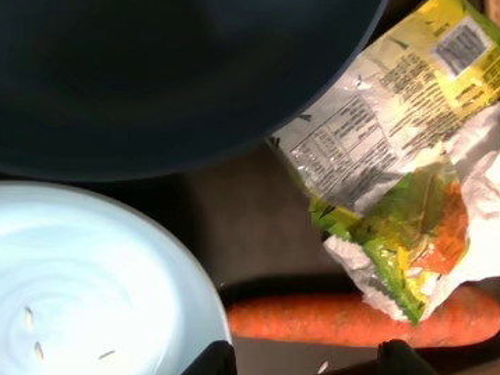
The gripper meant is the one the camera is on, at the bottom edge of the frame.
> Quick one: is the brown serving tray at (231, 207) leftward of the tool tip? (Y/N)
Y
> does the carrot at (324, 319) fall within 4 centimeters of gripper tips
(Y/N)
N
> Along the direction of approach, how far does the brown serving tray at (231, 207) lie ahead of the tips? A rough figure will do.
0.10 meters forward.
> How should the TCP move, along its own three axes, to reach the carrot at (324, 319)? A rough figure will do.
0.01 meters right, 0.05 meters down, 0.08 meters forward.
